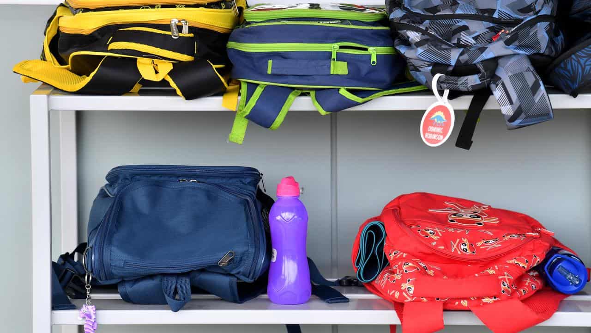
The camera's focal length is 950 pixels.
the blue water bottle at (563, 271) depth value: 157.0 cm.
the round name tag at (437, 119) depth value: 148.4 cm.
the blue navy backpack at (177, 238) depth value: 154.3 cm.
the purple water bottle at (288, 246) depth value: 156.5 cm.
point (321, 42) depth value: 150.1 cm.
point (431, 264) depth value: 156.1 cm.
